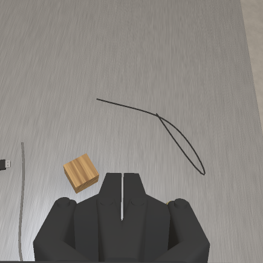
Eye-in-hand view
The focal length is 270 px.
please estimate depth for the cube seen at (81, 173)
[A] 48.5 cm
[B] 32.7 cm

A

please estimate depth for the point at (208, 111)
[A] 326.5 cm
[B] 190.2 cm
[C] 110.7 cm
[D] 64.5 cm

D

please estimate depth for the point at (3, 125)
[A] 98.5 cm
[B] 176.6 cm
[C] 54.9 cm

C

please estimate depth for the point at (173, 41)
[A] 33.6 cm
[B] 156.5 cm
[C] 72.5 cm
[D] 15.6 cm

C

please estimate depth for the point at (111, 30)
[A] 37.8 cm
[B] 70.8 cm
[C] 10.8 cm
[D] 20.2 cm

B

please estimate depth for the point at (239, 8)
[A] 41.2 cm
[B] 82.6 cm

B

